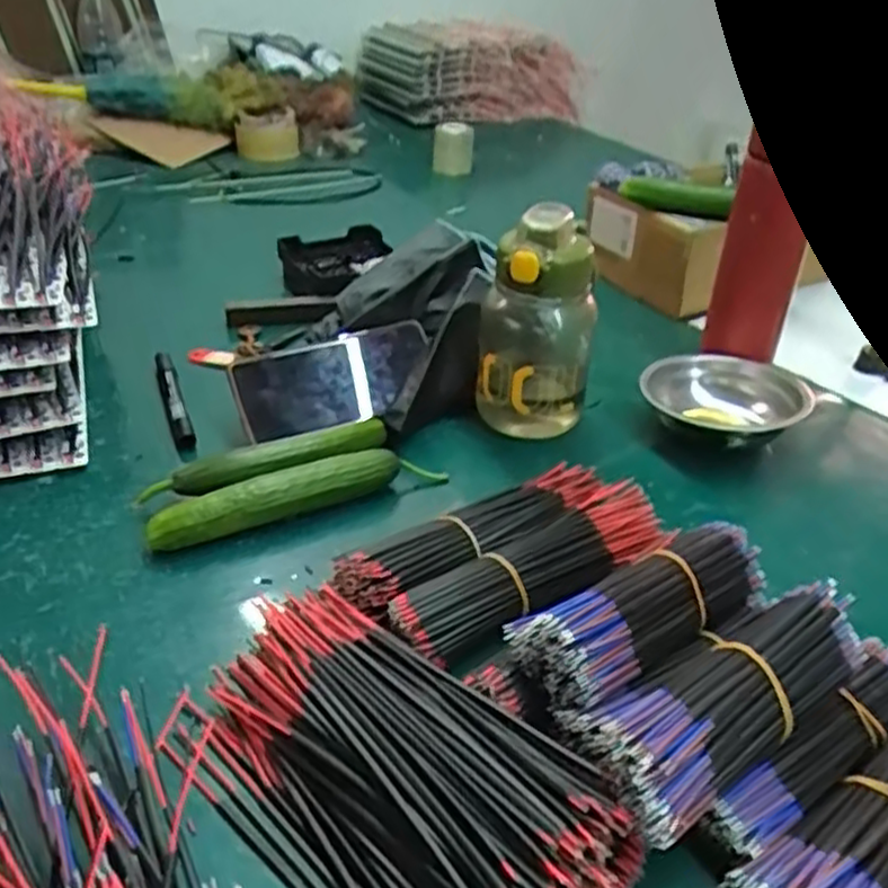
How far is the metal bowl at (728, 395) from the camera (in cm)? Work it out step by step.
Edges: (639, 376), (812, 412)
Actual span ≈ 14.5 cm
Apparent span = √((812 − 639)² + (412 − 376)²) = 177 px
Focal length ≈ 800 px
Depth = focal length × actual span / apparent span = 800 × 14.5 / 177 = 65.5 cm
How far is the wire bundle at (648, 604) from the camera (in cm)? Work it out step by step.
Edges: (534, 672), (756, 553)
Actual span ≈ 13.1 cm
Apparent span = √((756 − 534)² + (672 − 553)²) = 252 px
Depth = focal length × actual span / apparent span = 800 × 13.1 / 252 = 41.6 cm
